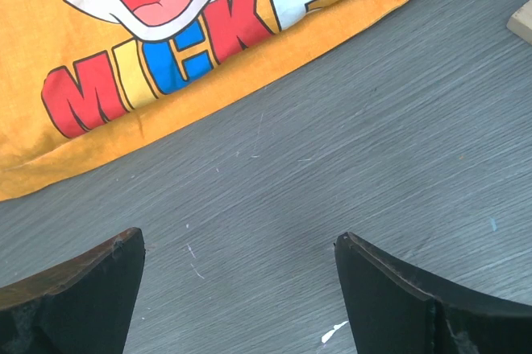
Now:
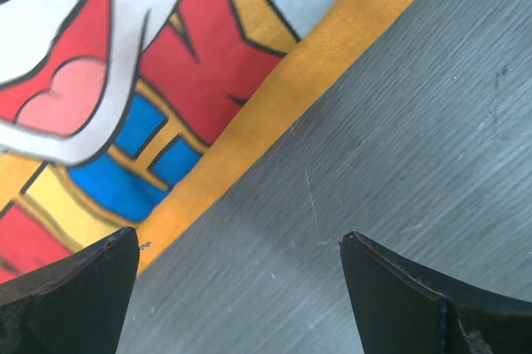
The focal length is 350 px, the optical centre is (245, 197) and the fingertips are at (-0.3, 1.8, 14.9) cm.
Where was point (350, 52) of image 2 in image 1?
[307, 55]
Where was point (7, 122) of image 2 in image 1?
[129, 10]
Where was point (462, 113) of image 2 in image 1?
[350, 104]
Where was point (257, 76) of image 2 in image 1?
[255, 35]
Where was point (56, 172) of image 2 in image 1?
[137, 43]
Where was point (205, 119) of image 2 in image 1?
[222, 47]
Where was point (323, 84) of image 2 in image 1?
[289, 67]
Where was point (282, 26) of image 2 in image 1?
[273, 15]
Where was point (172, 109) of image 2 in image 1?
[209, 34]
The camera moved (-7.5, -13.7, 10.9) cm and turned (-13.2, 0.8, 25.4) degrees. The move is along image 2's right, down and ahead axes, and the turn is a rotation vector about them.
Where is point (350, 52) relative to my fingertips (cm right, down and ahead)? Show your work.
Match in image 1: (307, 55)
Lens distortion: small
Corrected for the turn = (307, 55) rotated by (13.2, -0.8, -25.4) degrees = (215, -62)
Disparity in x = 215 - 350 = -135 px
Pixels from centre = 215 - 245 = -30 px
Depth = (focal length * move right - pixels from centre * move ahead) / disparity = (350 * (-7.5) - (-30) * 10.9) / (-135) = (-2625 - (-327)) / (-135) = -2298 / (-135) = 17.0 cm
Right of the camera = (x - centre x) * depth / focal length = (350 - 245) * 17.0 / 350 = 5.1 cm
Down from the camera = (y - centre y) * depth / focal length = (52 - 197) * 17.0 / 350 = -7.0 cm
Offset = (right, down, depth) - fingertips = (5.1, -7.0, 17.0) - (-0.3, 1.8, 14.9) = (5.4, -8.8, 2.1) cm
Would closing now pinch that exact spot? no
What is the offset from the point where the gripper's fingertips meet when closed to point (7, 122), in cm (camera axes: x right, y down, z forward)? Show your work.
Match in image 1: (129, 10)
Lens distortion: small
Corrected for the turn = (129, 10) rotated by (13.2, -0.8, -25.4) degrees = (7, -23)
Disparity in y = -23 - 122 = -145 px
Pixels from centre = -23 - 197 = -220 px
Depth = (focal length * move down - pixels from centre * move ahead) / disparity = (350 * (-13.7) - (-220) * 10.9) / (-145) = (-4795 - (-2398)) / (-145) = -2397 / (-145) = 16.5 cm
Right of the camera = (x - centre x) * depth / focal length = (7 - 245) * 16.5 / 350 = -11.2 cm
Down from the camera = (y - centre y) * depth / focal length = (122 - 197) * 16.5 / 350 = -3.5 cm
Offset = (right, down, depth) - fingertips = (-11.2, -3.5, 16.5) - (-0.3, 1.8, 14.9) = (-10.9, -5.3, 1.6) cm
Would closing now pinch that exact spot? no
